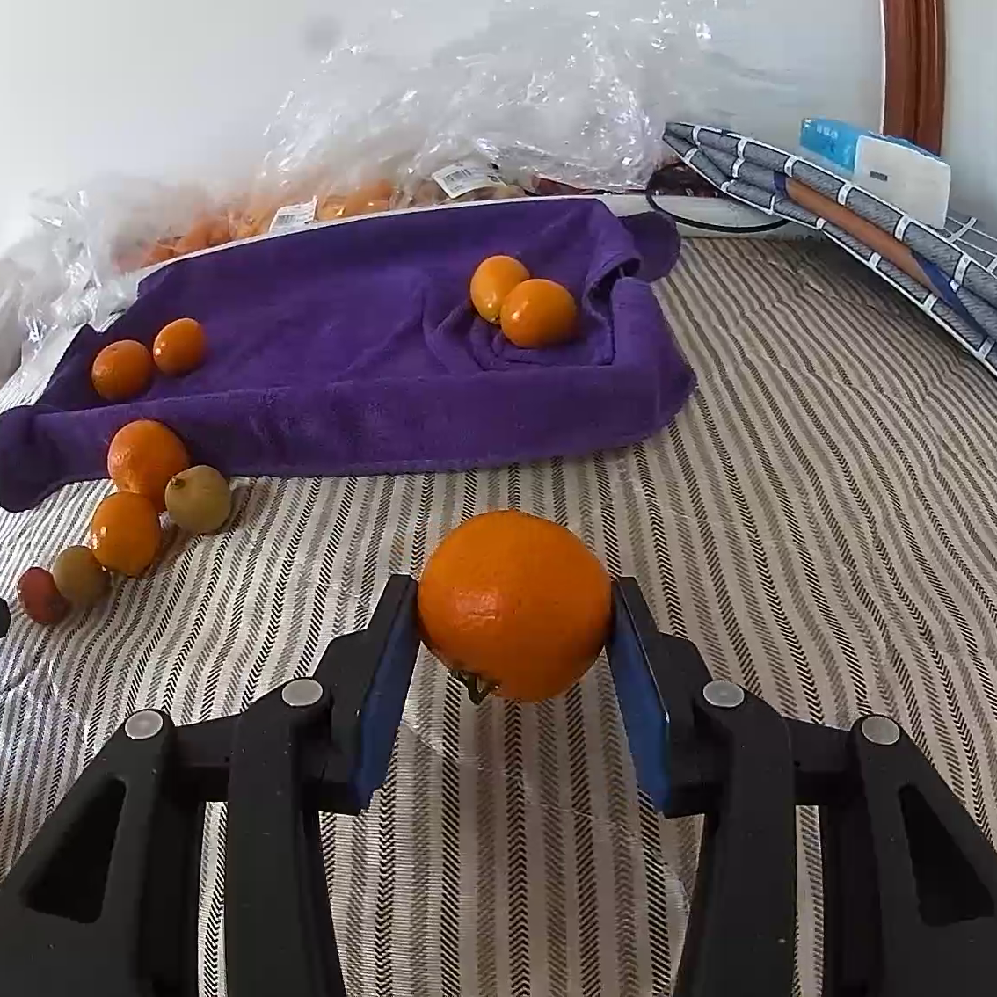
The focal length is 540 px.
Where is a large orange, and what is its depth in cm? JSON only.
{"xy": [517, 604], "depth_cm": 10.1}
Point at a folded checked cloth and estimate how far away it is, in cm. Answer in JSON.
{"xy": [898, 239], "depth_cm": 23.2}
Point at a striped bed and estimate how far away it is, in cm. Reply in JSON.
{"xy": [855, 556], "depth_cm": 15.3}
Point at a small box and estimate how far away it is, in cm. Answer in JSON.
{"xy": [872, 161], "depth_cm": 28.2}
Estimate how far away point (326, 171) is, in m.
0.436
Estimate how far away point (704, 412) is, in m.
0.213
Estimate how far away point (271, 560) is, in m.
0.178
